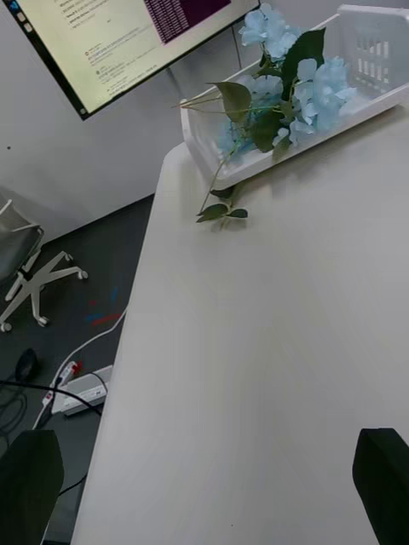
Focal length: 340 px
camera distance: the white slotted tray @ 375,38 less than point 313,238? Nope
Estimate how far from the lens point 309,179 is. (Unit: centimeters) 51.4 centimeters from the camera.
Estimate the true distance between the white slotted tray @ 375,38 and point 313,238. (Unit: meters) Just about 0.444 meters.
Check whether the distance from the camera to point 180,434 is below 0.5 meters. Yep
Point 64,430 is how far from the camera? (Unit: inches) It's 56.2 inches away.
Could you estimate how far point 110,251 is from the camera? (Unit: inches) Point 110,251 sits about 93.7 inches away.
